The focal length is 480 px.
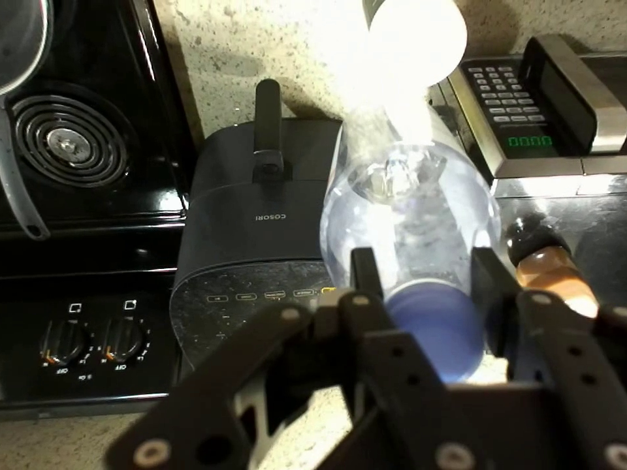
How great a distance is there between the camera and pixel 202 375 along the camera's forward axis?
9.9 cm

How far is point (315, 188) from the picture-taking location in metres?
0.59

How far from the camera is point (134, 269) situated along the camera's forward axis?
28.33 inches

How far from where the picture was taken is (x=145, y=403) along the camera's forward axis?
0.59 meters

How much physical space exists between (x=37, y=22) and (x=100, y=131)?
168 millimetres

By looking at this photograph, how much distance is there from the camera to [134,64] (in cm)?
59.3

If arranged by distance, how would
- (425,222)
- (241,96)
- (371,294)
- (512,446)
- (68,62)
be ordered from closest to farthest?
(512,446), (371,294), (425,222), (68,62), (241,96)

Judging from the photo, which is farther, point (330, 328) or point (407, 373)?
point (330, 328)

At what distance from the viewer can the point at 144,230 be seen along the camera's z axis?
76.2cm

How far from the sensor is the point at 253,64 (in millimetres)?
648

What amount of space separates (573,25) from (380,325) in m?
0.68

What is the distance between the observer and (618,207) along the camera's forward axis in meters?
0.48

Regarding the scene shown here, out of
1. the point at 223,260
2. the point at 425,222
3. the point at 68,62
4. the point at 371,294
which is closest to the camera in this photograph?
the point at 371,294

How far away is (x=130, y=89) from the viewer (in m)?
0.61

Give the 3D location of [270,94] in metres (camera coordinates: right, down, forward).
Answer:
(-0.054, -0.181, 0.618)

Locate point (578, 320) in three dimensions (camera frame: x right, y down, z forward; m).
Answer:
(0.066, 0.021, 0.116)

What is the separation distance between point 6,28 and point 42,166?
19.7cm

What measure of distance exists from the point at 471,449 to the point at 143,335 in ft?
1.99

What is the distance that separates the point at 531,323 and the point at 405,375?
0.04m

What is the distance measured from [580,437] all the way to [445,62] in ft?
1.36

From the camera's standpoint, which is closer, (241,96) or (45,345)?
(45,345)

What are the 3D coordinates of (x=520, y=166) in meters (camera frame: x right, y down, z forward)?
(0.200, -0.066, 0.453)

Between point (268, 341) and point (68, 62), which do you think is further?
point (68, 62)
